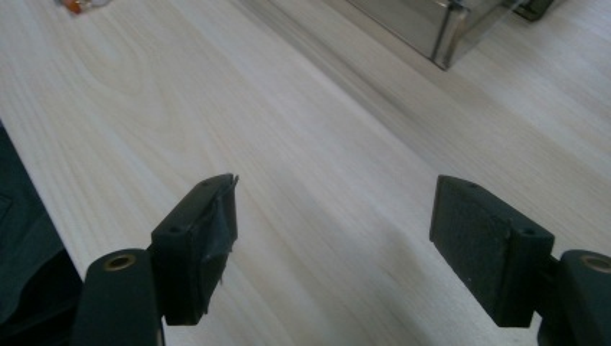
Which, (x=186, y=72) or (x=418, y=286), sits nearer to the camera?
(x=418, y=286)

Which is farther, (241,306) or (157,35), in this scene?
(157,35)

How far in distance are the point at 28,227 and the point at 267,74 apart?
0.195 meters

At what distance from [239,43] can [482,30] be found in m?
0.117

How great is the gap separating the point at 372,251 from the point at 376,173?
0.033 meters

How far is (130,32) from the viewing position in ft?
0.590

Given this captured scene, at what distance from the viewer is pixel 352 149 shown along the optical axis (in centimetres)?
14.0

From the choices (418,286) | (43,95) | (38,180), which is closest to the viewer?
(418,286)

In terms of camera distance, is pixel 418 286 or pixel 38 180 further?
pixel 38 180

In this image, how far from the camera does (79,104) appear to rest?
0.526 feet

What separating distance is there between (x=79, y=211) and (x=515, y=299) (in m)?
0.159

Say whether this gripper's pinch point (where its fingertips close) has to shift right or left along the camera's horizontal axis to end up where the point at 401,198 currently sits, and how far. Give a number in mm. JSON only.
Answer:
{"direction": "right", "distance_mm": 31}

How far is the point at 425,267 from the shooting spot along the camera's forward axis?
0.118 meters

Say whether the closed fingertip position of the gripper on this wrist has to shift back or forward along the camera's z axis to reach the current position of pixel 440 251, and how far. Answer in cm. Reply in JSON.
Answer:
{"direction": "back", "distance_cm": 1.8}

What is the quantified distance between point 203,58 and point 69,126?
7.5 centimetres

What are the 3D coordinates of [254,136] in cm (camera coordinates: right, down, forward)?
(-2.3, -1.8, 14.5)

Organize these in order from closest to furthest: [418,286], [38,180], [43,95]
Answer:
[418,286] → [38,180] → [43,95]

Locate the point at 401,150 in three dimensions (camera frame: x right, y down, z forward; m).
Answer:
(0.043, -0.010, 0.138)

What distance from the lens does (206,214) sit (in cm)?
7.4

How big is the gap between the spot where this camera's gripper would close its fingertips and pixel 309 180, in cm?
2.4

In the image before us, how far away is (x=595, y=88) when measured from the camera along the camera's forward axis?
147 mm

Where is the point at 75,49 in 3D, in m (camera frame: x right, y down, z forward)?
(-0.131, -0.071, 0.178)

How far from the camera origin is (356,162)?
0.137 m

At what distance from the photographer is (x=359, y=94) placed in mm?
152

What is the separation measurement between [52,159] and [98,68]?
0.056 meters

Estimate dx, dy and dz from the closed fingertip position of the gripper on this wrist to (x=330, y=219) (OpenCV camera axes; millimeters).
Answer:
(2, 10, 15)

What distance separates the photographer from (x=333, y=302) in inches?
4.51
